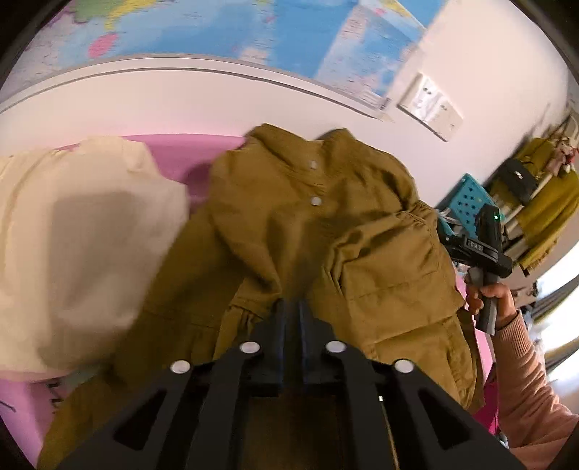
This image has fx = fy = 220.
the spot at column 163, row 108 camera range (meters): 0.192
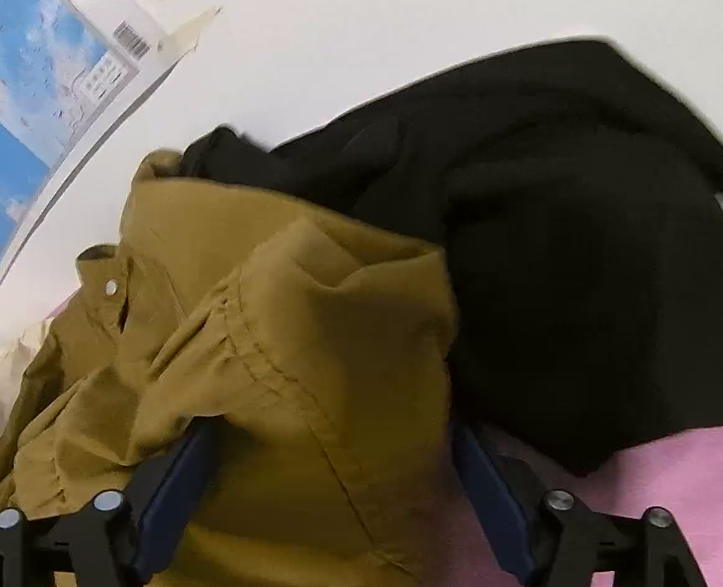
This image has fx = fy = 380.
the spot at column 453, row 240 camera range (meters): 0.143
